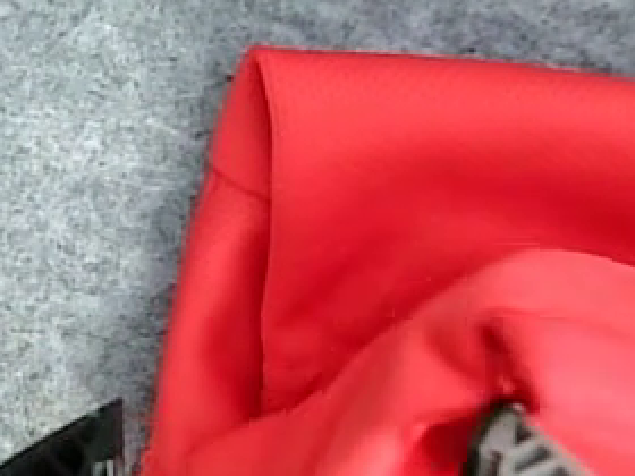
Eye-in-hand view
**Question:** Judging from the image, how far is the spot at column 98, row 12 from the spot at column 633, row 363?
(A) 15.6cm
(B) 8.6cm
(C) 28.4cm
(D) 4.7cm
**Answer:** B

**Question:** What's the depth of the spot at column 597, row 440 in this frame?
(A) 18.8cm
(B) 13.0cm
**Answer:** B

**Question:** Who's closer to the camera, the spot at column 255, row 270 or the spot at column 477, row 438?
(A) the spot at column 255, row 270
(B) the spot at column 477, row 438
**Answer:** B

